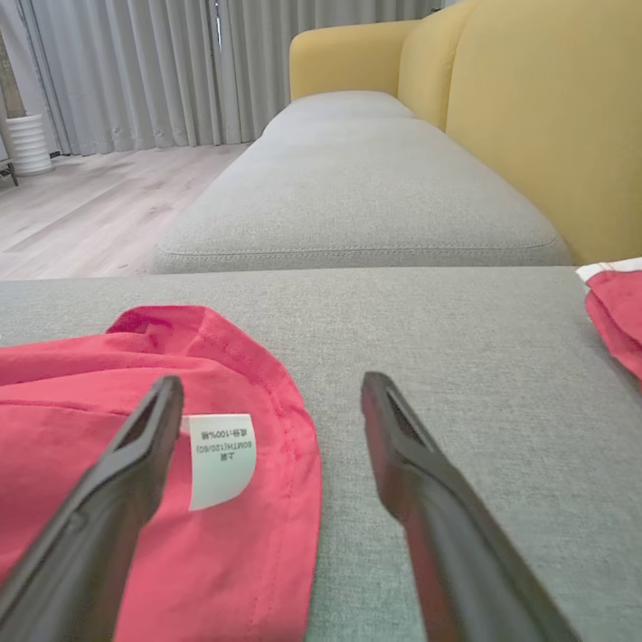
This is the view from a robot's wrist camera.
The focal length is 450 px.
[request] Is the breadth of the small white care label seen at (221, 457) smaller than 2 inches? (Y/N)
[reply] Y.
